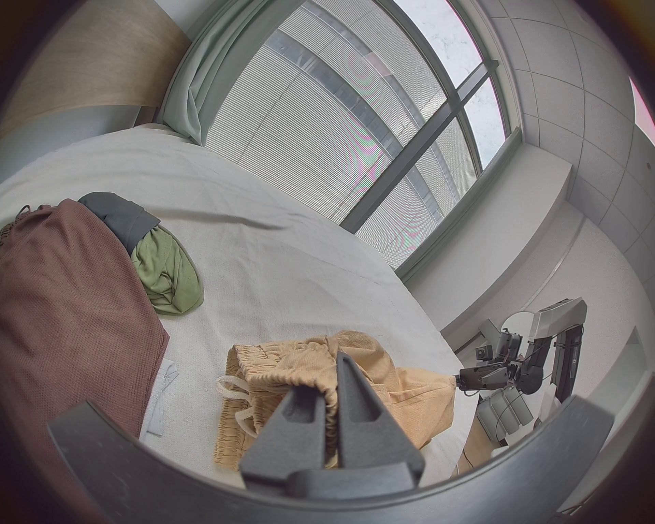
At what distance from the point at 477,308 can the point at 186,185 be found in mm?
2708

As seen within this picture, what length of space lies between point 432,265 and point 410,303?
119.1 centimetres

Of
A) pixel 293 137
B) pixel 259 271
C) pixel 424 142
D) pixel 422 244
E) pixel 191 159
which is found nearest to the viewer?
pixel 259 271

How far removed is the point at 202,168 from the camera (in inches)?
21.33

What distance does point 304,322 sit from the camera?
349 mm

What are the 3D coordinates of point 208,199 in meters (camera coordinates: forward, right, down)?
(0.428, -0.336, -0.180)

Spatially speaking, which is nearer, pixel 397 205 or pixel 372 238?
pixel 397 205

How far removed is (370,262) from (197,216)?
97.6 centimetres

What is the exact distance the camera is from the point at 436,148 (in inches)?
49.75

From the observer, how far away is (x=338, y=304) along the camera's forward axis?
48.9cm

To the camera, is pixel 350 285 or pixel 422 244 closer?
pixel 350 285

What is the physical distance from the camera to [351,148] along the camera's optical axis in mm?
1143

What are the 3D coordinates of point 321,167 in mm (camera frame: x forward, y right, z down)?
(1164, -38, -674)

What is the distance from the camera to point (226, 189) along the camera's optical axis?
55.3 cm

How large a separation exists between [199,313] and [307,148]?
1166 millimetres

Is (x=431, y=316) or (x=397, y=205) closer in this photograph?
(x=397, y=205)

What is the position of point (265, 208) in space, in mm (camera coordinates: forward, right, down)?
(668, -243, -216)

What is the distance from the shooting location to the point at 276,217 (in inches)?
26.40

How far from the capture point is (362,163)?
1.252 metres

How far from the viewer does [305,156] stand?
1.073 metres

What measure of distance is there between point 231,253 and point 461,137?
2190mm

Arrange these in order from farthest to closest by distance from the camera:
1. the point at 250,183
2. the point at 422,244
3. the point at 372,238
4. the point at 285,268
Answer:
the point at 422,244
the point at 372,238
the point at 250,183
the point at 285,268

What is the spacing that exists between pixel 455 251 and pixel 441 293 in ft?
1.697
